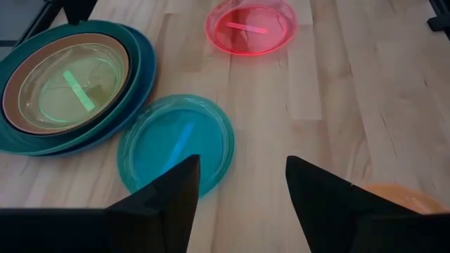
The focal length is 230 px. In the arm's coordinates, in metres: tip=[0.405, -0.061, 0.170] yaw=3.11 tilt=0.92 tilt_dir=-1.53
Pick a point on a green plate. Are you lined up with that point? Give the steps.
Green plate: pixel (19, 143)
Spot straight below the gripper: (251, 227)
Offset right in the image ≈ -0.301 m
Offset up in the image ≈ 0.103 m
Image right, in the arm's axes = (cos(yaw), sin(yaw)) = (cos(3.11), sin(3.11)) = (-1.000, 0.032)
Image up, in the arm's axes = (-sin(yaw), cos(yaw)) = (-0.032, -1.000)
Move = offset right × image right + offset up × image up = -0.301 × (-1.000, 0.032) + 0.103 × (-0.032, -1.000) = (0.298, -0.113) m
New position = tip + move = (0.405, -0.061) + (0.298, -0.113) = (0.703, -0.174) m
Length of the move = √(0.298² + (-0.113)²) = 0.319 m
Lined up (within 0.02 m)? 0.319 ≥ 0.02, so no
